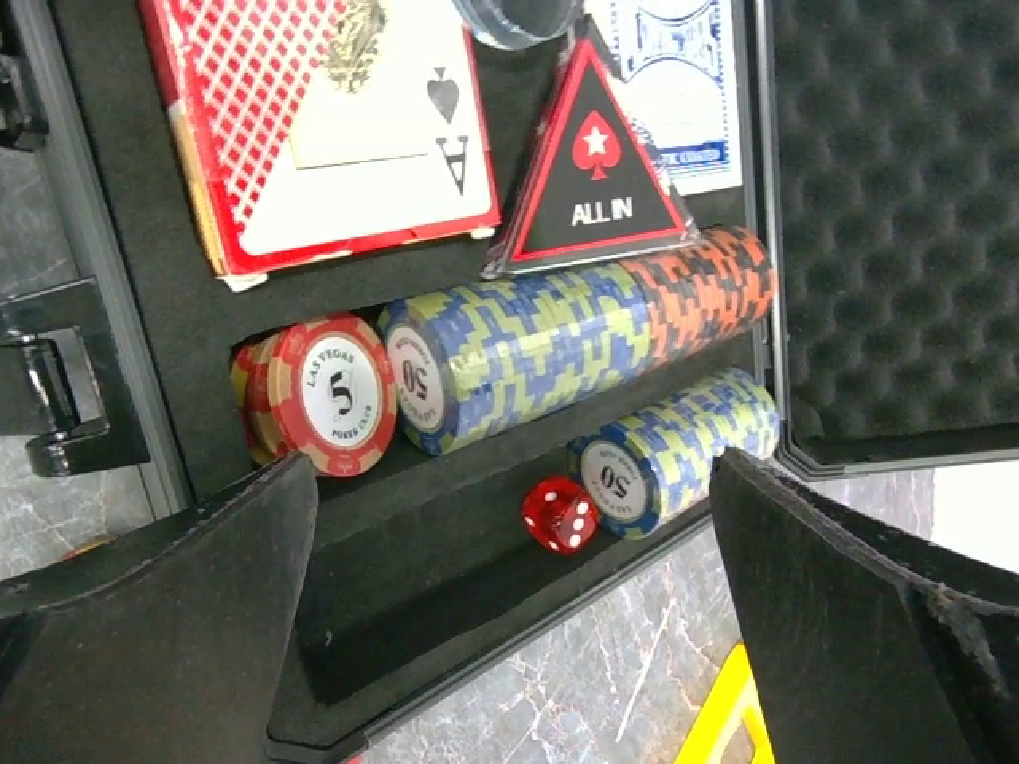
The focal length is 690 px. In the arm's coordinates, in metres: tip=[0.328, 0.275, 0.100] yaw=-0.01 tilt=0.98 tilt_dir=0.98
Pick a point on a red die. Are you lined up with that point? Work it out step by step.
Red die: pixel (559, 513)
Where the gripper would land if lowered straight down: (459, 445)
Offset right in the picture ≈ 0.049 m
Offset up in the picture ≈ -0.032 m
Picture right, in the arm's axes = (cos(yaw), sin(yaw)) = (cos(-0.01), sin(-0.01)) = (1.000, -0.010)
Picture up, in the arm's axes = (-sin(yaw), cos(yaw)) = (0.010, 1.000)
Move = offset right × picture right + offset up × picture up = 0.049 × (1.000, -0.010) + (-0.032) × (0.010, 1.000) = (0.049, -0.032) m
Target = tip + move = (0.328, 0.275) + (0.049, -0.032) = (0.377, 0.243) m
Distance to move = √(0.049² + (-0.032)²) = 0.059 m
Lined up (within 0.02 m)? 0.059 ≥ 0.02, so no
